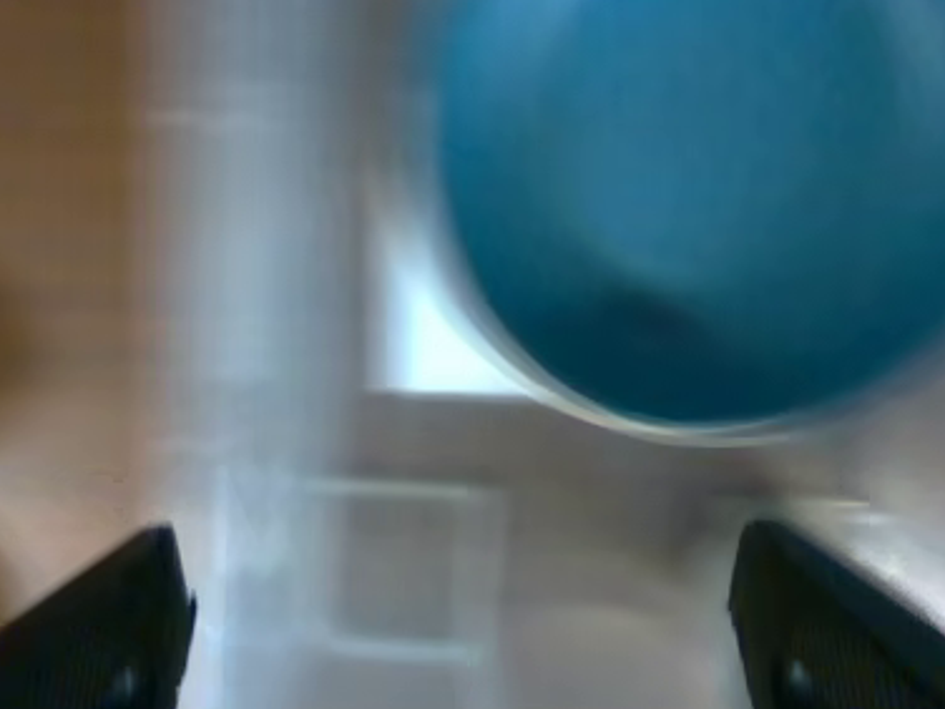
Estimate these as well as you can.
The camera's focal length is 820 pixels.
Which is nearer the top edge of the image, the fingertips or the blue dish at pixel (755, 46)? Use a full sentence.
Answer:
The blue dish at pixel (755, 46) is closer to the top edge than the fingertips.
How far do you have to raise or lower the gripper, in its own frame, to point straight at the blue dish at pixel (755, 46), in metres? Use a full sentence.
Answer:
The vertical component of the blue dish at pixel (755, 46)'s offset from the gripper axis, in the wrist image, is 0.017 m up.
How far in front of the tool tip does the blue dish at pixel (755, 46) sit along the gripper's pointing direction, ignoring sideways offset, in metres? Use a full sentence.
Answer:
For the fingertips to be even with the blue dish at pixel (755, 46), the arm must advance 0.231 m.
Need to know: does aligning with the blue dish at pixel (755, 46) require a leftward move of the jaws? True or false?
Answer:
false
